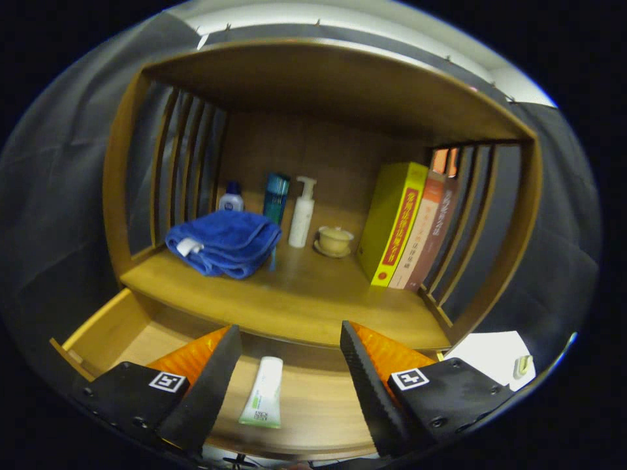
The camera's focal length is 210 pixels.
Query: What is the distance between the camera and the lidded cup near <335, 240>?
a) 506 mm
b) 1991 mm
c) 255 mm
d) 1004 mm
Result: a)
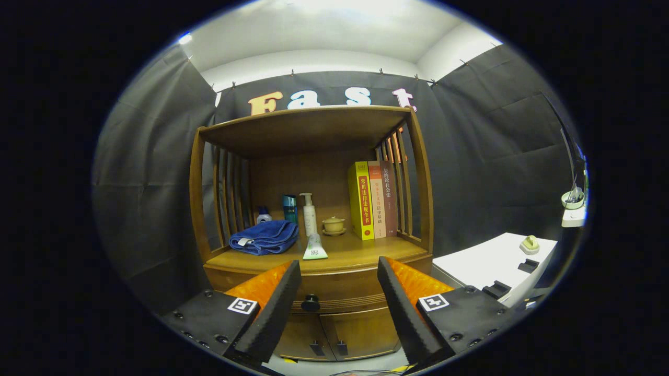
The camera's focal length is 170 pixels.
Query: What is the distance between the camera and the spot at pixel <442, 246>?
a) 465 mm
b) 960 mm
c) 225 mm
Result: b)
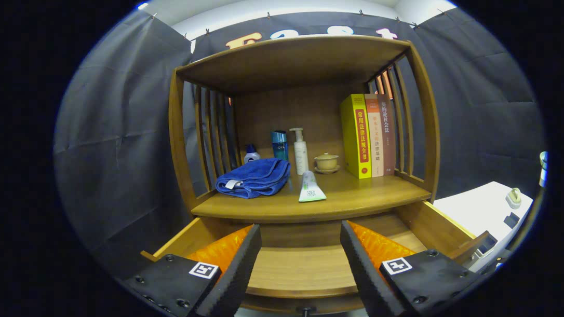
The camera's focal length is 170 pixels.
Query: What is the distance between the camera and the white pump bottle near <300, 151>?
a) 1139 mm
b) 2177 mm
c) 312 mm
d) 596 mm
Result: d)
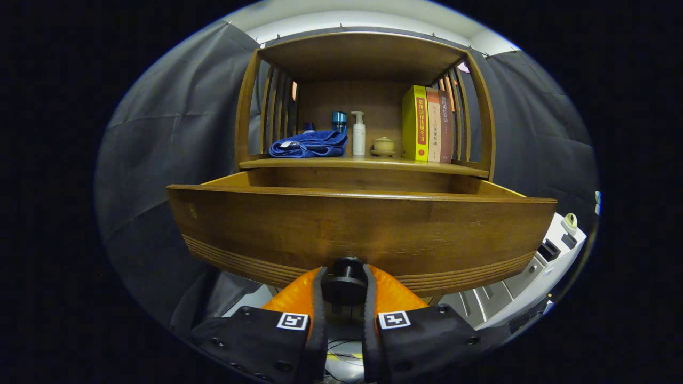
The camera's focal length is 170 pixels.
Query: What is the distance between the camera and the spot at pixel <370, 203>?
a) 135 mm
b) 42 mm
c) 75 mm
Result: a)
